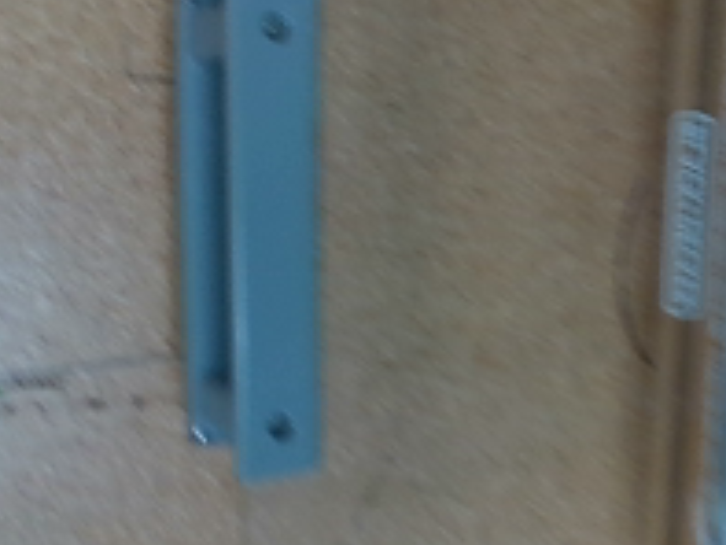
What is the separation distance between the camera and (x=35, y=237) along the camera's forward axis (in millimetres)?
327

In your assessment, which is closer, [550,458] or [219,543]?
[219,543]

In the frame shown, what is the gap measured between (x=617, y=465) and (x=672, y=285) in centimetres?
10.0

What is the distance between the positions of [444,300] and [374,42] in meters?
0.088

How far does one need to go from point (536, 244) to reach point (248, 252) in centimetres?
13.5

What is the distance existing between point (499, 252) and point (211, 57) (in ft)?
0.419

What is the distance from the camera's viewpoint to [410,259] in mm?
368

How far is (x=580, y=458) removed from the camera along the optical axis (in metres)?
0.405

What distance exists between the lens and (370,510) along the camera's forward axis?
0.379 m

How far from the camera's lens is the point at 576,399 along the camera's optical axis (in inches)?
15.75

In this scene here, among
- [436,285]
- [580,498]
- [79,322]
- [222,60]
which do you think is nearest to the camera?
[222,60]

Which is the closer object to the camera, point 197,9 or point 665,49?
point 197,9

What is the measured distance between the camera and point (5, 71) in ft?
1.039

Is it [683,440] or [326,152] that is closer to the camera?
[326,152]

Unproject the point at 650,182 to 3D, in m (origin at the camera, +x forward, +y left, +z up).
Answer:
(0.395, -0.101, 0.032)

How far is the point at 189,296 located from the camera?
32.0cm

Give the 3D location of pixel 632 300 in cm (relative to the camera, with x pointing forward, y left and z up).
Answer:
(40.1, -9.6, -1.0)

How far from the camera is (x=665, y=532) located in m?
0.407

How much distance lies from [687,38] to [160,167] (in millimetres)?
182

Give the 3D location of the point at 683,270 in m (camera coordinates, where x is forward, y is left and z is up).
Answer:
(0.336, -0.096, 0.001)

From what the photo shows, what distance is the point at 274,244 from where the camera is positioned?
28.3 cm

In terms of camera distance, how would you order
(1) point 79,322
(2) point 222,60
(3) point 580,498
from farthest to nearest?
(3) point 580,498 > (1) point 79,322 > (2) point 222,60

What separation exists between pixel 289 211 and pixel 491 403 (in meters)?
0.137
